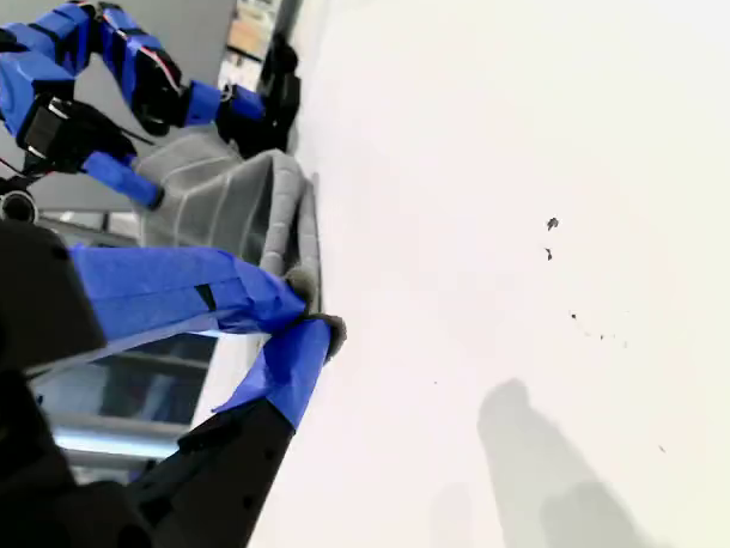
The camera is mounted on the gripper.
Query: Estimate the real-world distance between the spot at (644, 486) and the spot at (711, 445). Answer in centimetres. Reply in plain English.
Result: Close to 1.5 cm.
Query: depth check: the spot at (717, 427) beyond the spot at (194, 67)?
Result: Nope
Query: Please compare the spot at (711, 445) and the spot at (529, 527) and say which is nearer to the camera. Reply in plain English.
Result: Closer: the spot at (711, 445)
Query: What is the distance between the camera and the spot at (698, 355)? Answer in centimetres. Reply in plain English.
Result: I'd estimate 9.5 cm.
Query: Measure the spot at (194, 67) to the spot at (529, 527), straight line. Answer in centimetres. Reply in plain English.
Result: approx 75.9 cm
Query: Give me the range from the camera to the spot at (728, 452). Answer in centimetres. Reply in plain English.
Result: Its depth is about 8.7 cm.
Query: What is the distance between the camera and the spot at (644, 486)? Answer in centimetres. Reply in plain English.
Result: Its depth is about 9.9 cm.
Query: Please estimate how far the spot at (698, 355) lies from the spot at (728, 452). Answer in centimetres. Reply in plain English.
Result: I'd say 1.7 cm.
